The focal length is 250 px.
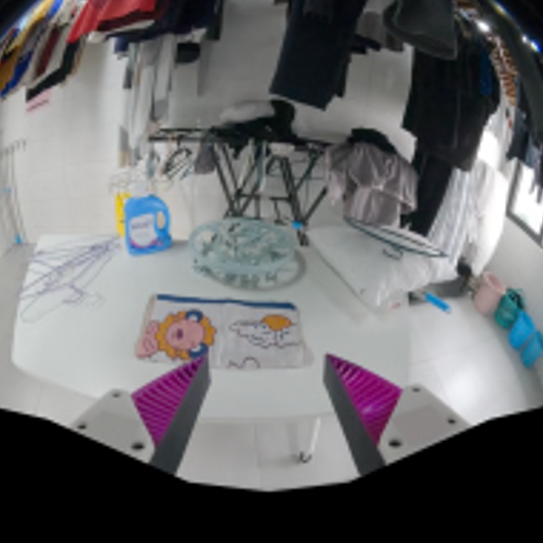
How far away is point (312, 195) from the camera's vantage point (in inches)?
72.51

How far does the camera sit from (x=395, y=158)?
1.19 meters

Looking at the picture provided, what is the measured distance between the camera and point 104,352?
40.7 centimetres

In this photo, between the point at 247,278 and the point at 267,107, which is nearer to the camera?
the point at 247,278

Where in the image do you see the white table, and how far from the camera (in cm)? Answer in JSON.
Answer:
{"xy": [64, 347], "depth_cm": 38.0}

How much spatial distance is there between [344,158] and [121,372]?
1284mm

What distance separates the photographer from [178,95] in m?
1.28

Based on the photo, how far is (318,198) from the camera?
137.4cm

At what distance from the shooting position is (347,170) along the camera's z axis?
1162mm

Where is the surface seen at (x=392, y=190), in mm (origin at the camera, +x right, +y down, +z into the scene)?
(670, -443, 1209)

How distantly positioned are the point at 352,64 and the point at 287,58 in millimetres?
1587

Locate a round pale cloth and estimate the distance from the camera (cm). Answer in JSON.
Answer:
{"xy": [247, 250], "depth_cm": 75.9}

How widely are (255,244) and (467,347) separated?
2.08 metres

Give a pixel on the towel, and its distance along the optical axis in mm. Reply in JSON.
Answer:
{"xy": [227, 332], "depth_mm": 514}

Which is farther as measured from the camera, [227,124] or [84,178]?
[84,178]

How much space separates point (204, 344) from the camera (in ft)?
1.57

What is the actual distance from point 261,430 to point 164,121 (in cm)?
152.3

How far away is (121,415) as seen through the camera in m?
0.07

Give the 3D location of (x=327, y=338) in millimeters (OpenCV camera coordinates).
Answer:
(128, 154, 552)

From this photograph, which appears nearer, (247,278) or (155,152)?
(247,278)
